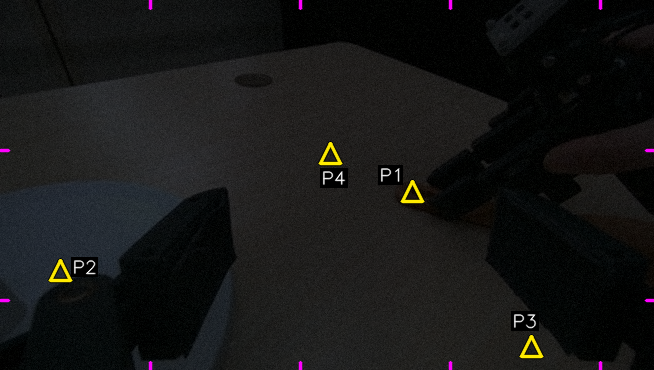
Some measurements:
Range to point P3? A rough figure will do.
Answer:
174 mm.
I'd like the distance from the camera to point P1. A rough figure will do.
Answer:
262 mm.
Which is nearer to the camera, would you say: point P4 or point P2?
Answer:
Point P2.
